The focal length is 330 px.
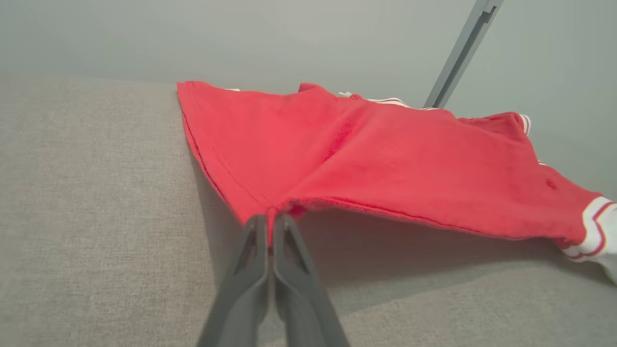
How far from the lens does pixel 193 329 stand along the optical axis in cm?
15.1

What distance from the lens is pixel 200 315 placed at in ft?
0.52

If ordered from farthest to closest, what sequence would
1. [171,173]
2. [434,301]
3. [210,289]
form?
[171,173] > [434,301] > [210,289]

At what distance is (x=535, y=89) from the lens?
963 millimetres

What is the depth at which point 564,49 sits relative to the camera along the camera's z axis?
90.3 centimetres

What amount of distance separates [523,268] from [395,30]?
2.065ft

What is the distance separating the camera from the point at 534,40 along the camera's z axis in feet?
2.83

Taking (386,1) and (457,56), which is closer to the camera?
(386,1)

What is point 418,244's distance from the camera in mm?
242

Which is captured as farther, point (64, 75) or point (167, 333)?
point (64, 75)

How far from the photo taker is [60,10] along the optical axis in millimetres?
561

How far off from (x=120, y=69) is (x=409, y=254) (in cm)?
66.3

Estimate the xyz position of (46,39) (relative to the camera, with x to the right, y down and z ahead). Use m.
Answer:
(-0.483, -0.251, 0.579)

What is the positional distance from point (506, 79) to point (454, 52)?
0.20m

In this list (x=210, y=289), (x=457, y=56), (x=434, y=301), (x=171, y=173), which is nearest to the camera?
(x=210, y=289)

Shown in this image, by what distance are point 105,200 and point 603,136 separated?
1.47 meters

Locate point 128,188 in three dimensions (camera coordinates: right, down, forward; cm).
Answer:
(-12.0, 1.0, 21.1)

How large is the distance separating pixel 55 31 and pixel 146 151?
1.743 ft

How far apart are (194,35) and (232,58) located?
3.33 inches

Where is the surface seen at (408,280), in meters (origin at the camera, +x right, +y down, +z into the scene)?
(0.064, 0.068, 0.214)

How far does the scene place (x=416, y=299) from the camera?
0.20 metres

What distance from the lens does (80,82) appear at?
32.9cm
